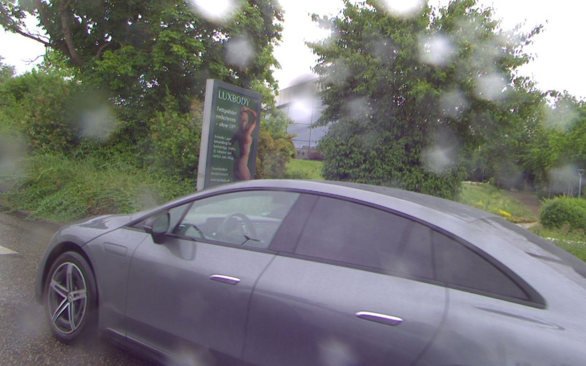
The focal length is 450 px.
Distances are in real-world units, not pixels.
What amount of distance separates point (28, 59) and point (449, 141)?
13.6 metres

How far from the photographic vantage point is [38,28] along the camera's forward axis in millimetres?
13858

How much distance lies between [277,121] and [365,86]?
15.6 metres

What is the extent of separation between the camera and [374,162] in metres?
7.25

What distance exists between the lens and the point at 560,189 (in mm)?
66221

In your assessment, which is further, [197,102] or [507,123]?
[197,102]

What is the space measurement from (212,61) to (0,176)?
17.0ft

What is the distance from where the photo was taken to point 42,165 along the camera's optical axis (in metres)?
10.3

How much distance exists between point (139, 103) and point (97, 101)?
1143mm

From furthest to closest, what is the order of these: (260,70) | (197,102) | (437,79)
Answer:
1. (260,70)
2. (197,102)
3. (437,79)

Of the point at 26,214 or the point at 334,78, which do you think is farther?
the point at 26,214

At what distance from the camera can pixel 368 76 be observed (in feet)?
20.7

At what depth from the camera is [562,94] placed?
22.4 feet

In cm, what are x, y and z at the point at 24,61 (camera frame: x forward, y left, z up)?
(1491, 859, 374)

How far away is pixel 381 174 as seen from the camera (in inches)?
280

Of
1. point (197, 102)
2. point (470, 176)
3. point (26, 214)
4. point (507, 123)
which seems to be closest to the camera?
point (507, 123)

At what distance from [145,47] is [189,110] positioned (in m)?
3.13

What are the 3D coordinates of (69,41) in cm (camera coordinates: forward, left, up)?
(1191, 574, 353)

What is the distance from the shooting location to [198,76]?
10817 millimetres

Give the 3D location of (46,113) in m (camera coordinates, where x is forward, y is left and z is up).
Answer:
(11.73, 6.21, 1.70)

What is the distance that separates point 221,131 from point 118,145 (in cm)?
387

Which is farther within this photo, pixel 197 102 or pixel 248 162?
pixel 197 102

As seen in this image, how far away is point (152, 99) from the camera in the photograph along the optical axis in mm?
11199
